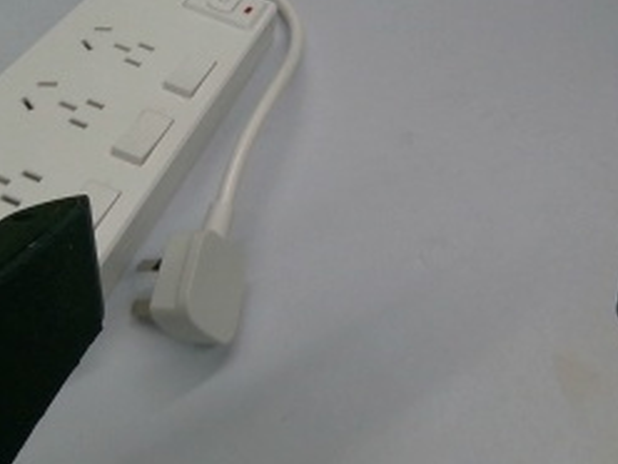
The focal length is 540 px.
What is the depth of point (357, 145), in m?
0.280
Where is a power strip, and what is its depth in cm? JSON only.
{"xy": [90, 123], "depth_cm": 22.7}
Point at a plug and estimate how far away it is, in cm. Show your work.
Position in the image: (193, 308)
Edge pixels: (175, 335), (229, 239)
Size in pixels = √((229 - 175)² + (335 - 239)²) = 110 px
Actual size ≈ 3.9 cm
Distance = focal length × actual size / size in pixels = 540 × 3.9 / 110 = 19.1 cm
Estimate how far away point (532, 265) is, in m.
0.261
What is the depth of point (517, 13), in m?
0.387
